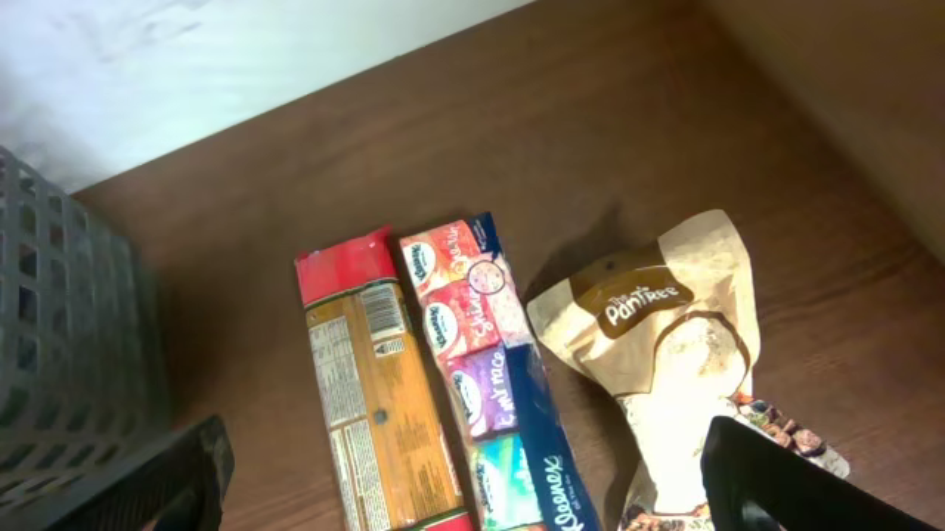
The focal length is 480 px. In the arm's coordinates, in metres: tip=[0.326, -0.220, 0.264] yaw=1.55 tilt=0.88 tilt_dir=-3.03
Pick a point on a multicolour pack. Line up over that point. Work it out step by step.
Multicolour pack: pixel (523, 471)
Spot straight below the gripper: (522, 472)
Gap right in the picture ≈ 0.001 m
Gap up in the picture ≈ 0.001 m
Picture right, in the arm's axes = (cos(yaw), sin(yaw)) = (cos(1.55), sin(1.55)) = (0.021, 1.000)
Picture up, in the arm's axes = (-sin(yaw), cos(yaw)) = (-1.000, 0.021)
Move = gap right * picture right + gap up * picture up = 0.001 * (0.021, 1.000) + 0.001 * (-1.000, 0.021) = (-0.001, 0.001) m
Goal = tip + move = (0.326, -0.220) + (-0.001, 0.001) = (0.325, -0.219) m
Length of the move = sqrt((-0.001)^2 + 0.001^2) = 0.001 m
Lined up to begin with (within 0.02 m)? 0.001 < 0.02, so yes
